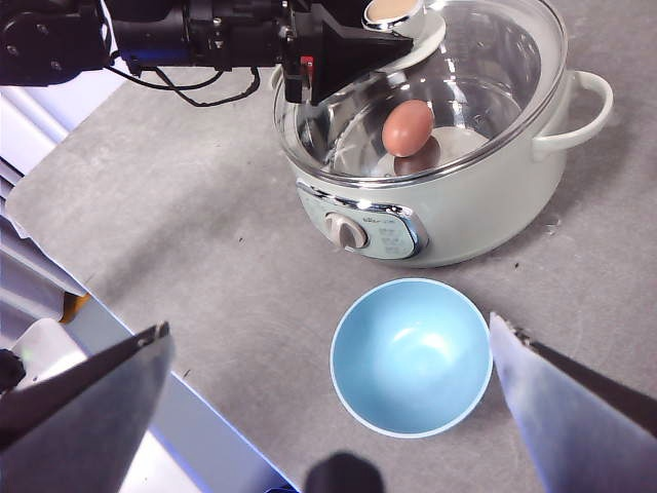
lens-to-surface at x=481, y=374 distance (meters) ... 0.325
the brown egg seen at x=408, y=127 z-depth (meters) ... 0.421
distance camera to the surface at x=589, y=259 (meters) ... 0.388
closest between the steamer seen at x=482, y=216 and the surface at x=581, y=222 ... steamer seen at x=482, y=216
